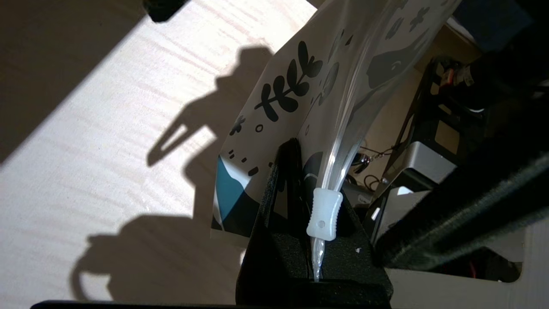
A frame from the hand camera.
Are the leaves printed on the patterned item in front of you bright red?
No, the printed leaves are dark grey or black.
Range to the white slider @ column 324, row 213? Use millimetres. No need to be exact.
78 mm
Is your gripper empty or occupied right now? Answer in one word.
Occupied
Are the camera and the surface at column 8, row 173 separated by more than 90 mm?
yes
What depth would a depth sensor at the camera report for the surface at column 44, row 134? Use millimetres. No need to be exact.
191 mm
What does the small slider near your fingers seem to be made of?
Pale, slightly translucent plastic
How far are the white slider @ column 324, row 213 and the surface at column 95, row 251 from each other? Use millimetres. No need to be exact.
179 mm
